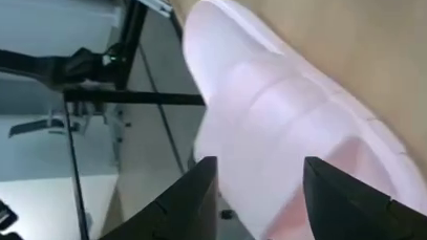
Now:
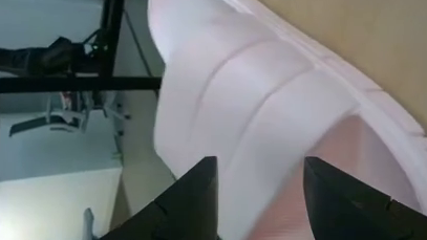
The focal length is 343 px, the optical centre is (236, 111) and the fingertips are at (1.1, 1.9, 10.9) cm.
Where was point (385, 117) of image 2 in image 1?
[380, 140]
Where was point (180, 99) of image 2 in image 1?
[224, 120]
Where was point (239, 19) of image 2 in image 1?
[270, 57]
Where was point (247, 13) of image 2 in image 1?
[276, 52]
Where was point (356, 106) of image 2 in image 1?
[360, 130]
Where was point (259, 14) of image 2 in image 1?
[286, 54]
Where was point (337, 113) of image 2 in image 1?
[343, 134]
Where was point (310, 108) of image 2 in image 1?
[324, 131]
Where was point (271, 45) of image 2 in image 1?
[296, 81]
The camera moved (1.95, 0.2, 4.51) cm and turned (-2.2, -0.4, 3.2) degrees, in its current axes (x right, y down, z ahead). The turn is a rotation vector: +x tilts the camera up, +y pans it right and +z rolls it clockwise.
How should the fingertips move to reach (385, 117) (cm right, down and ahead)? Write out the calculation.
Same point in image 1: (380, 140)
Lens distortion: small
Without the rotation = (380, 140) rotated by (2.2, 0.4, -3.2) degrees = (384, 119)
Shift in y = 119 - 117 = 2 px, too small to triangulate
Depth by eye ~ 11.8 cm
Right of the camera = (x - centre x) * depth / focal length = (385 - 236) * 11.8 / 343 = 5.1 cm
Down from the camera = (y - centre y) * depth / focal length = (117 - 111) * 11.8 / 343 = 0.2 cm
From the fingertips = (right, down, depth) - fingertips = (5.1, 0.2, 11.8) - (1.1, 1.9, 10.9) = (4.0, -1.7, 0.9) cm
Is that point where the fingertips would close? maybe
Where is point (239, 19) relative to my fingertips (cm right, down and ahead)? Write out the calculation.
Same point in image 1: (270, 57)
Lens distortion: small
Without the rotation = (270, 57) rotated by (2.2, 0.4, -3.2) degrees = (269, 41)
Shift in x = 269 - 239 = 30 px
Pixels from centre = 269 - 236 = 33 px
Depth = (focal length * move right - pixels from centre * move ahead) / shift = (343 * 1.95 - 33 * 4.51) / 30 = (668.85 - 148.83) / 30 = 520.02 / 30 = 17.3 cm
Right of the camera = (x - centre x) * depth / focal length = (239 - 236) * 17.3 / 343 = 0.2 cm
Down from the camera = (y - centre y) * depth / focal length = (19 - 111) * 17.3 / 343 = -4.6 cm
From the fingertips = (right, down, depth) - fingertips = (0.2, -4.6, 17.3) - (1.1, 1.9, 10.9) = (-0.9, -6.5, 6.4) cm
Is that point where the fingertips would close? no
